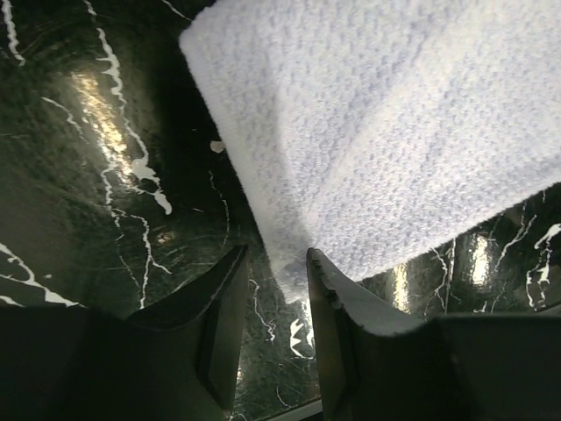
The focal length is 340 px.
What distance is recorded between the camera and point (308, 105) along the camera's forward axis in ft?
0.415

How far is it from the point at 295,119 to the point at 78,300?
4.94 inches

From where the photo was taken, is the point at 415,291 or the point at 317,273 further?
the point at 415,291

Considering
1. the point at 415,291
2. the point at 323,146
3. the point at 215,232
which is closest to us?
the point at 323,146

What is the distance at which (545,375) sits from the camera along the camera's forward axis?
0.030m

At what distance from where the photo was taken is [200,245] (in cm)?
15.6

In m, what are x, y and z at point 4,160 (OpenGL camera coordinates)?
(-0.098, 0.019, -0.119)

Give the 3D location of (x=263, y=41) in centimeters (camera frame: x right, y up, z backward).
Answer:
(-0.6, 5.8, -11.4)

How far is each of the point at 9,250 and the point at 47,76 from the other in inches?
2.82

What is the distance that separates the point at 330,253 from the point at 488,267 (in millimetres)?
130

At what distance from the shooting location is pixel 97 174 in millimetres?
130

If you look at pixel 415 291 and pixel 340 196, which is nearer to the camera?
pixel 340 196

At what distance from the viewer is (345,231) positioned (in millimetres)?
152

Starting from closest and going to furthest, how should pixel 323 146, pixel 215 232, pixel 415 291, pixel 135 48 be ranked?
1. pixel 135 48
2. pixel 323 146
3. pixel 215 232
4. pixel 415 291

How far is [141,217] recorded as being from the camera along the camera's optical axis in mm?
143

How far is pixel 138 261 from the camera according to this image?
0.152 m

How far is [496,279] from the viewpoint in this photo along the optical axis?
0.228 metres

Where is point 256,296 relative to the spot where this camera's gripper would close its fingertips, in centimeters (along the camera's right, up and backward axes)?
(-1.1, -2.4, -3.1)

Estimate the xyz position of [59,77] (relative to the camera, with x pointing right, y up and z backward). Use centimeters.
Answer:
(-7.4, 4.5, -11.2)

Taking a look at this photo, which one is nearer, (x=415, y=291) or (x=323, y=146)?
(x=323, y=146)

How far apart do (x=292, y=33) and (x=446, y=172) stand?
90mm

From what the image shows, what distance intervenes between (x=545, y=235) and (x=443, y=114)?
0.142 meters

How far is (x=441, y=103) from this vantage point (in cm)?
13.8

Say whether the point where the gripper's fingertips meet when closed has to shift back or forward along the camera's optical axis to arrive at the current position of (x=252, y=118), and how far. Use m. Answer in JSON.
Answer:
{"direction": "back", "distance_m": 0.023}

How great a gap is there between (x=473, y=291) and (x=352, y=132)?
0.533ft

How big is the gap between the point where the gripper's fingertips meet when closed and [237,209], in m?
0.028

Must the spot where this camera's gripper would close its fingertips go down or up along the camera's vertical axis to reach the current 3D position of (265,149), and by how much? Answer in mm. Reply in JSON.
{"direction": "up", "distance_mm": 44}
